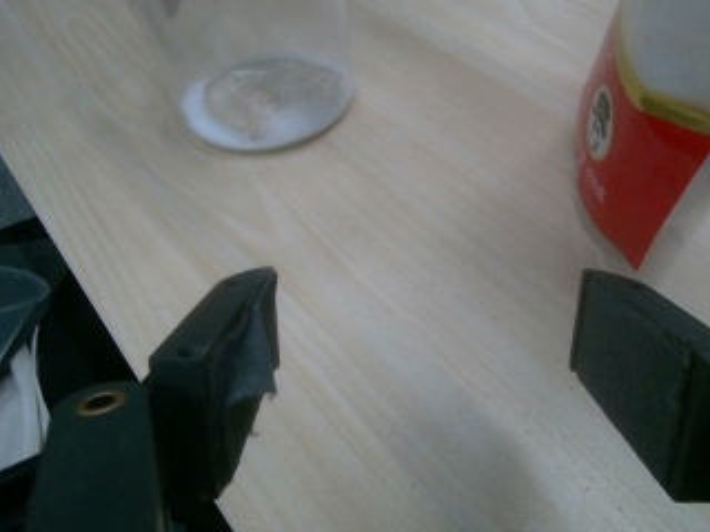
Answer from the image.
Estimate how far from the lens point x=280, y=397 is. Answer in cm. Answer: 14.5 cm.
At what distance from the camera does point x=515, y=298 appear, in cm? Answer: 15.7 cm.
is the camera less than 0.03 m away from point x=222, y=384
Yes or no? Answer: No.
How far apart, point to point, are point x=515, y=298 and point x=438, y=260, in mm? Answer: 29 mm.
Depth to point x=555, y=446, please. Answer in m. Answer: 0.130 m.
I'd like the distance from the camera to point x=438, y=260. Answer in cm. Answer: 16.8 cm.
